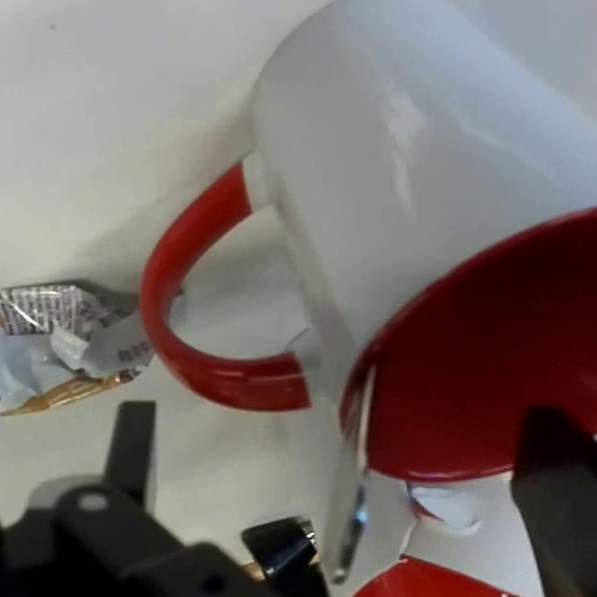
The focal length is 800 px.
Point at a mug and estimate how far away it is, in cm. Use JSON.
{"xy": [517, 270], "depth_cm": 20.7}
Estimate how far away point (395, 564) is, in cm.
25.2
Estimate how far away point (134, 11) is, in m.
0.212
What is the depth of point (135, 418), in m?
0.150
